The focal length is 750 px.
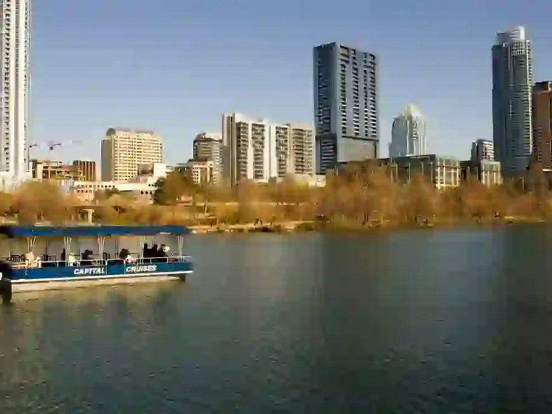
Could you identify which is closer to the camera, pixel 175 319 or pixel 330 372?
pixel 330 372

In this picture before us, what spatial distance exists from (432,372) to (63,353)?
9919mm

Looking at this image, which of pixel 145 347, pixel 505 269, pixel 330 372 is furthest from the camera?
pixel 505 269

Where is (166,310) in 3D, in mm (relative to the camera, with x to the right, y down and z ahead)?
(-4000, 3758, 27664)

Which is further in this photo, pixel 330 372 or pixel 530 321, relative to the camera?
pixel 530 321

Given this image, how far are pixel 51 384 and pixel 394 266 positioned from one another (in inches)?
1117

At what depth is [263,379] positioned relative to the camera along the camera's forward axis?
17.6m

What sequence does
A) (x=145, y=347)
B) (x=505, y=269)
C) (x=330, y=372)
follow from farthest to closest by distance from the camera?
(x=505, y=269) > (x=145, y=347) > (x=330, y=372)

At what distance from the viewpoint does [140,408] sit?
1563cm

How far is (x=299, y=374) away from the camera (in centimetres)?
1804

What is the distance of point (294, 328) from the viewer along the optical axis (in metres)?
23.7

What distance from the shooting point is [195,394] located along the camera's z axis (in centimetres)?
1647

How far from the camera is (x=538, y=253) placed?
51582 mm

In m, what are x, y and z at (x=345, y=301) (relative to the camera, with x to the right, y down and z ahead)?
(2.71, 3.70, 29.52)

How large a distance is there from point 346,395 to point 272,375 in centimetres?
235

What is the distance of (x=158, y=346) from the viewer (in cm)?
2140

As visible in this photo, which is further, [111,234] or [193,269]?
[193,269]

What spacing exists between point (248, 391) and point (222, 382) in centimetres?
99

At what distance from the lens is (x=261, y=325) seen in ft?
79.9

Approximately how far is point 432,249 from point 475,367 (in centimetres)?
3883

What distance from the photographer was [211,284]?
35.6m

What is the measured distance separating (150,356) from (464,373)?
8126 mm

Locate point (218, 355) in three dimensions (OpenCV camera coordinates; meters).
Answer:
(-1.53, 3.94, 20.03)
